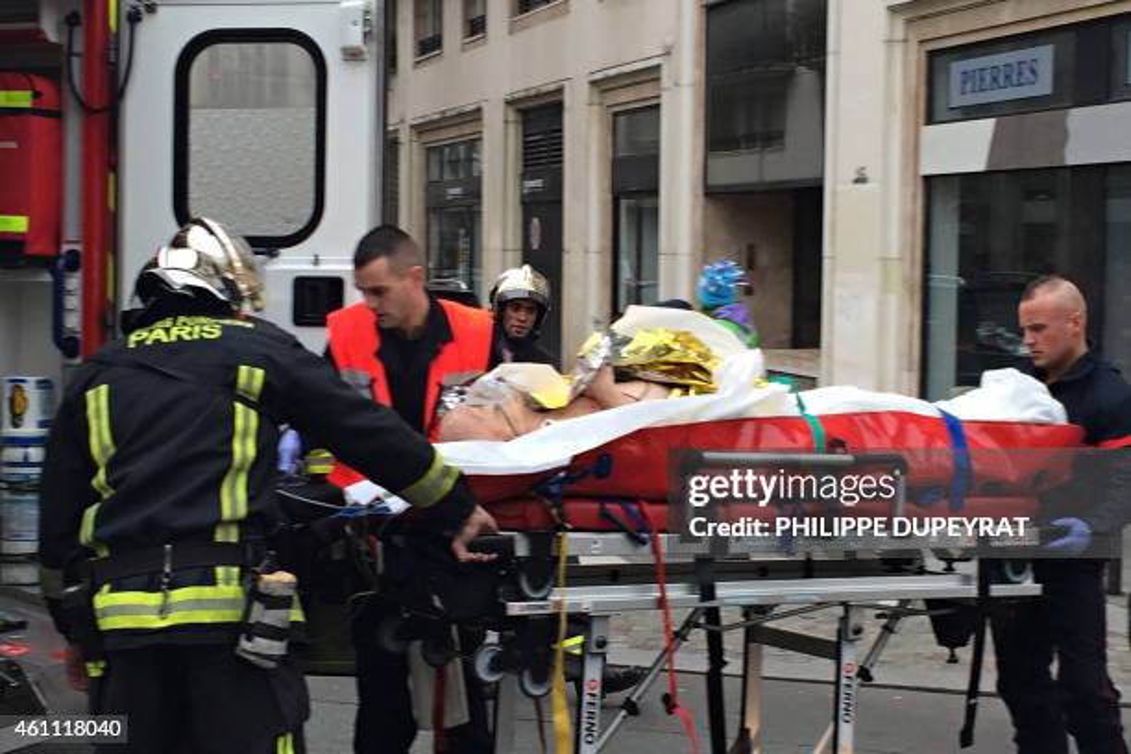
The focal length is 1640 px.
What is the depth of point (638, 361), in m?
4.34
